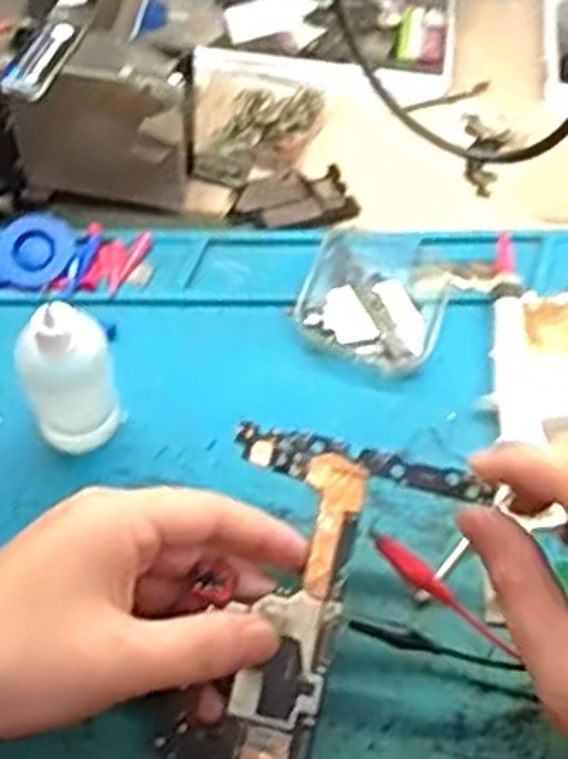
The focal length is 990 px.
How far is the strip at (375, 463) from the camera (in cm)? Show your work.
Edge pixels: (237, 444), (489, 488)
Physical size ≈ 9.7 cm
Size in pixels = √((489 - 237)² + (488 - 444)²) = 256 px
Depth = focal length · physical size / size in pixels = 990 · 9.7 / 256 = 37.5 cm
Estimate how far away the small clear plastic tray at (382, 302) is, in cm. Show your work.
Edge pixels: (307, 274), (439, 327)
Physical size ≈ 6.6 cm
Size in pixels = √((439 - 307)² + (327 - 274)²) = 142 px
Depth = focal length · physical size / size in pixels = 990 · 6.6 / 142 = 46.0 cm
